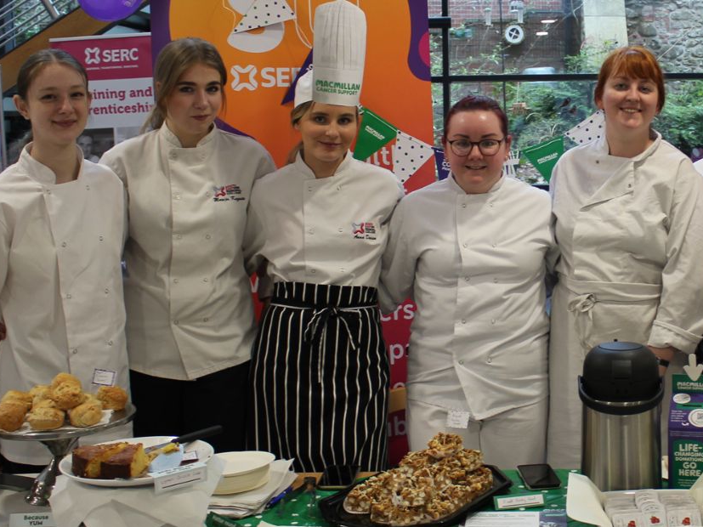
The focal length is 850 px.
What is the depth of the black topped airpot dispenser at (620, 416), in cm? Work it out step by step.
Edge pixels: (620, 341), (620, 490)
True size ≈ 29.5 cm
Apparent size = 490 - 341 = 149 px
Distance = focal length × true size / apparent size = 850 × 29.5 / 149 = 168.3 cm
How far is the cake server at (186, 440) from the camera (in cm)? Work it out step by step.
Edge pixels: (147, 457), (222, 430)
True size ≈ 15.1 cm
Apparent size = √((222 - 147)² + (457 - 430)²) = 80 px
Distance = focal length × true size / apparent size = 850 × 15.1 / 80 = 160.4 cm
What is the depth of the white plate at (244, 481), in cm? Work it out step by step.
Edge pixels: (215, 487), (268, 478)
True size ≈ 11.2 cm
Apparent size = √((268 - 215)² + (487 - 478)²) = 54 px
Distance = focal length × true size / apparent size = 850 × 11.2 / 54 = 176.3 cm
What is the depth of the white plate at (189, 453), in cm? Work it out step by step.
Edge pixels: (59, 467), (214, 454)
True size ≈ 29.5 cm
Apparent size = √((214 - 59)² + (467 - 454)²) = 156 px
Distance = focal length × true size / apparent size = 850 × 29.5 / 156 = 160.7 cm
